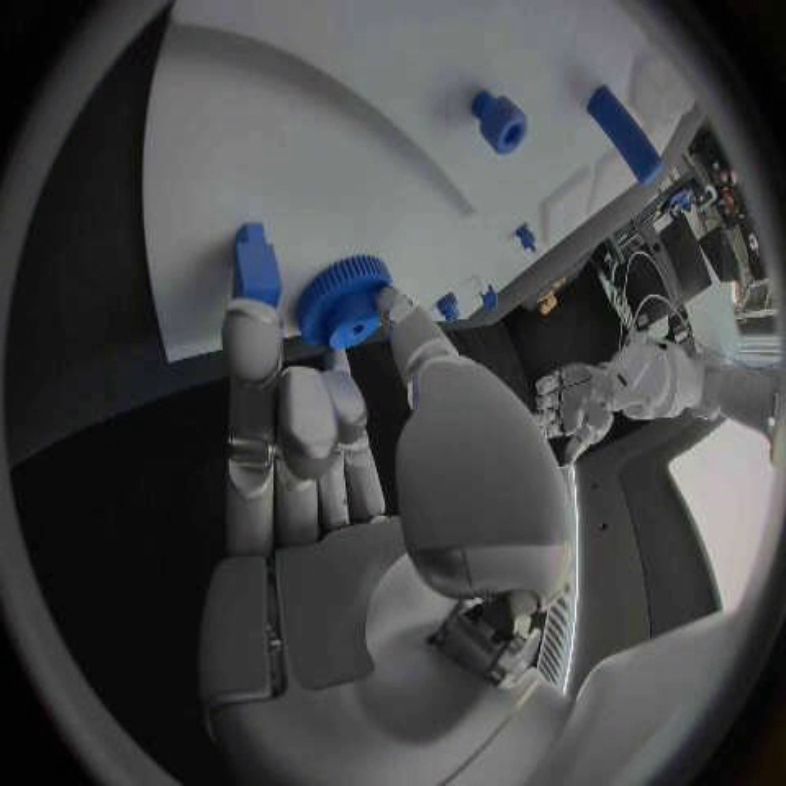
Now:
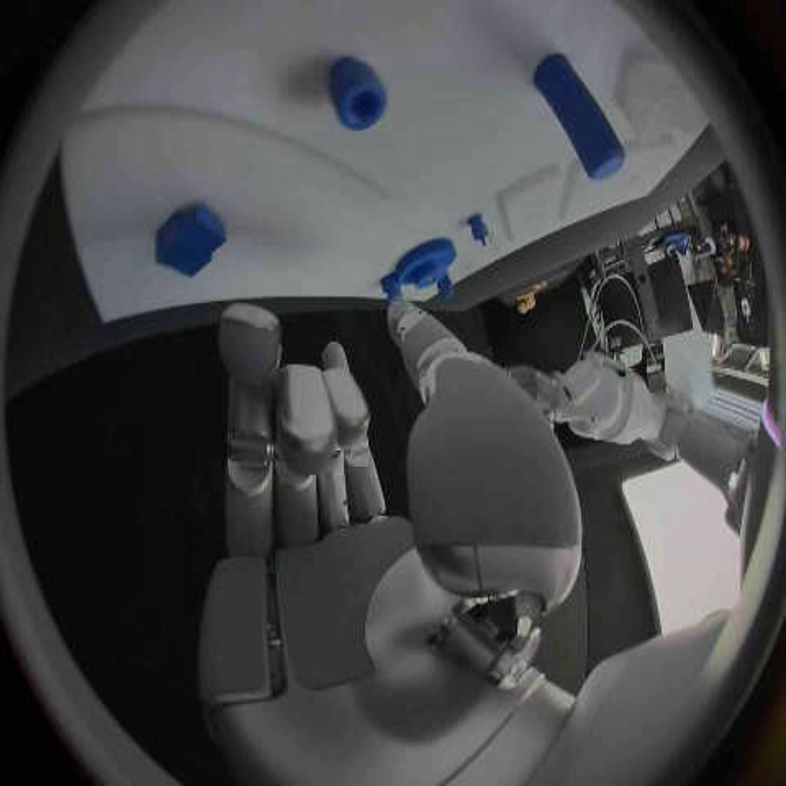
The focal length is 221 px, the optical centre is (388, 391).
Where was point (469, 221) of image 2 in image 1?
[517, 233]
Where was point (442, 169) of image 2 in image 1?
[511, 187]
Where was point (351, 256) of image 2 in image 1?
[419, 279]
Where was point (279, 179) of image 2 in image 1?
[383, 198]
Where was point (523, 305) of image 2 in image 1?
[544, 306]
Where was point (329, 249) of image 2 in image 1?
[404, 274]
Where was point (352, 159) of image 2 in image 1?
[449, 181]
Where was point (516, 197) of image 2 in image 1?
[558, 202]
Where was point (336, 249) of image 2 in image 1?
[410, 273]
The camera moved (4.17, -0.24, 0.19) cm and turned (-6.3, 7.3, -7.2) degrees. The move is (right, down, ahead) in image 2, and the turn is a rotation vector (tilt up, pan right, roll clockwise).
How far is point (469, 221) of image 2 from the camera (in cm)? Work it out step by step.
In image 1: (517, 233)
Lens distortion: too large to triangulate
Estimated depth ≈ 16.0 cm
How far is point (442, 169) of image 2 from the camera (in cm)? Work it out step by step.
In image 1: (511, 187)
Lens distortion: too large to triangulate
Estimated depth ≈ 9.1 cm
